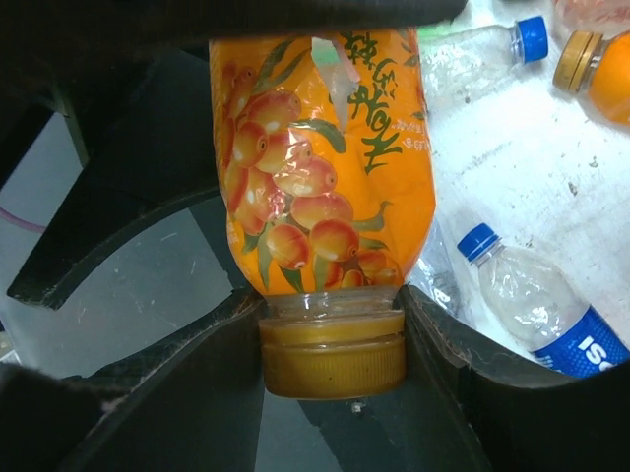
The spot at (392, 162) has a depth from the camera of 10 centimetres.
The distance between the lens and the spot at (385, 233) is 10 centimetres.
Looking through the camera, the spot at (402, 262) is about 11 centimetres away.
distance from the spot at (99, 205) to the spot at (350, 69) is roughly 9 centimetres
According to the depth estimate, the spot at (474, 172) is 35 centimetres from the camera.
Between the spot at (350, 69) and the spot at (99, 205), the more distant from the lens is the spot at (99, 205).
